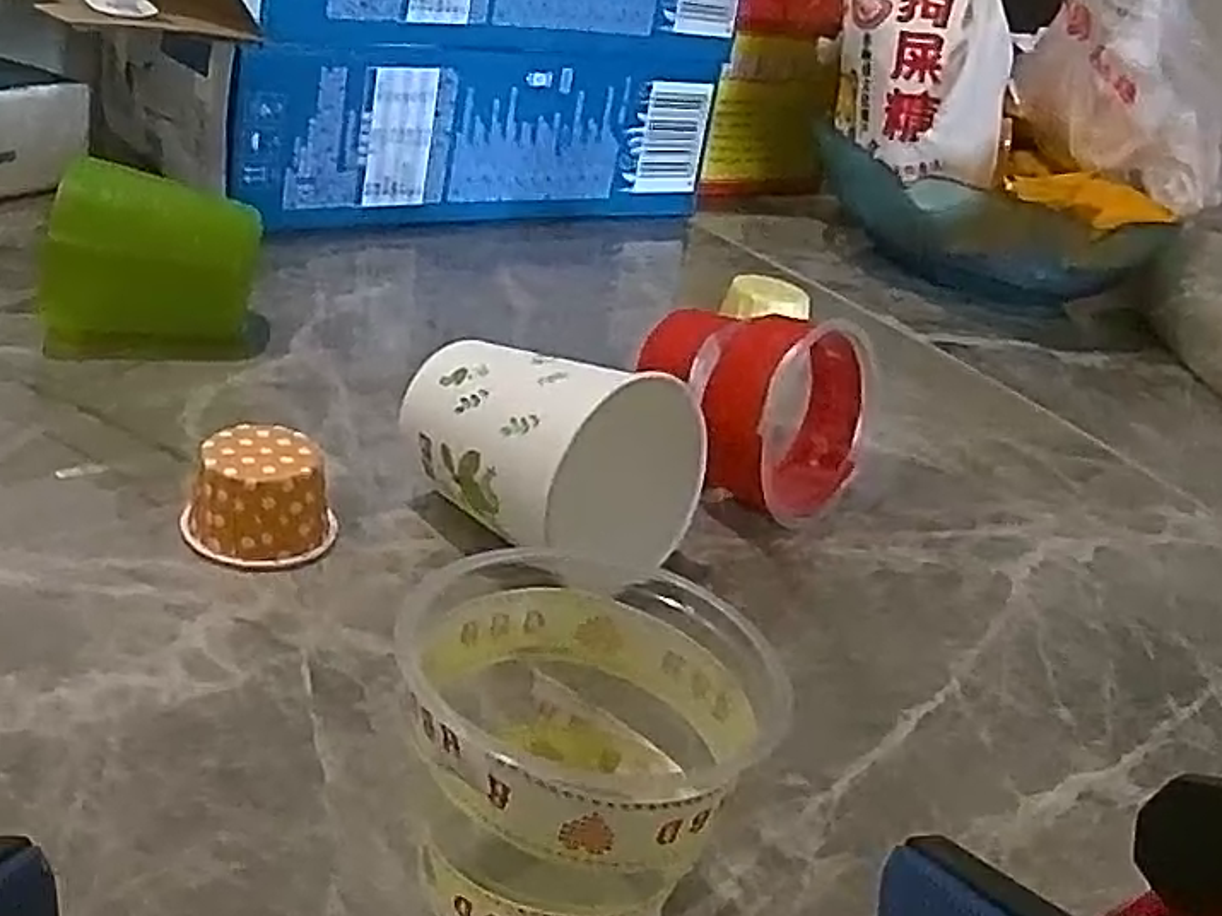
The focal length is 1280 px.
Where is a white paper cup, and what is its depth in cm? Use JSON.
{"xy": [573, 458], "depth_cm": 35.7}
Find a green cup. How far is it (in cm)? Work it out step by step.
Location: (137, 257)
Endpoints: (133, 347), (161, 178)
Size in pixels = √((161 − 133)² + (347 − 178)²) = 171 px
Physical size ≈ 7.0 cm
Distance = focal length × physical size ÷ size in pixels = 1280 × 7.0 ÷ 171 = 52.4 cm
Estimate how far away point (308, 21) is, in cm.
58.4
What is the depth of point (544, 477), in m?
0.36
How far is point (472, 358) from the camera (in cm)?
40.5
